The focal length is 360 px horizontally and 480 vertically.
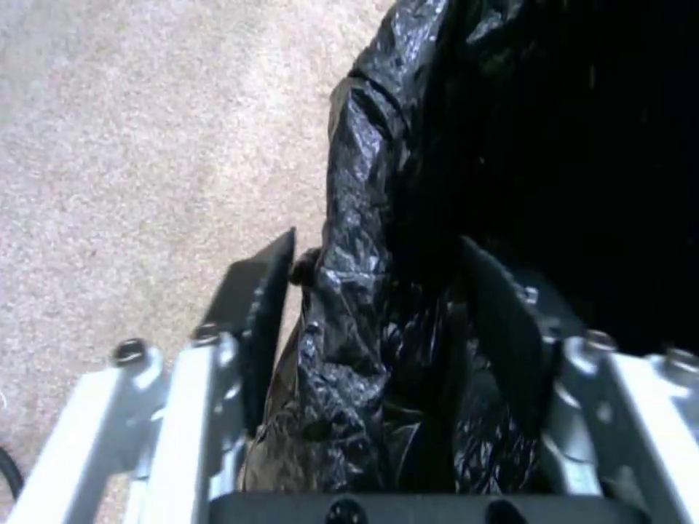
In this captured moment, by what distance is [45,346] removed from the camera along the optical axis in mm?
280

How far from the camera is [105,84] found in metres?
0.335

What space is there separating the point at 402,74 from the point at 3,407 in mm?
341

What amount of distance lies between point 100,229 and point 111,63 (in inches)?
5.03

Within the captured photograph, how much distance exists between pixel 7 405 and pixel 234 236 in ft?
0.636

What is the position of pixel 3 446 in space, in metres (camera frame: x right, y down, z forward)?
(-0.257, 0.103, 0.260)

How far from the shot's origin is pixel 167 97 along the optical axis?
34.8 centimetres

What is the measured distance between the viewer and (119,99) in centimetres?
33.6

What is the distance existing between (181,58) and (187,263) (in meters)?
0.164

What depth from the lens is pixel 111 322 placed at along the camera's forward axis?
29.3 cm

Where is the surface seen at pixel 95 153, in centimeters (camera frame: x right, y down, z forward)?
(-23.3, -7.3, 32.1)

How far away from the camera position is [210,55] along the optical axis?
0.369 meters

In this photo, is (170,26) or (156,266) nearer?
(156,266)

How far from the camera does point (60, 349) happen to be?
28.2 centimetres

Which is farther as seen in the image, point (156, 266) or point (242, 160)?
point (242, 160)

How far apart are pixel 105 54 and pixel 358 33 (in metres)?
0.263

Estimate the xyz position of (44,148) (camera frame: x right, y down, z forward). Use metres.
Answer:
(-0.272, -0.075, 0.311)

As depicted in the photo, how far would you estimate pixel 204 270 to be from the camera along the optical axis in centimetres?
32.0

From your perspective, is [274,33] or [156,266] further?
[274,33]

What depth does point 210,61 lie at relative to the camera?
36.8 centimetres

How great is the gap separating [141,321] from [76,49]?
212 millimetres
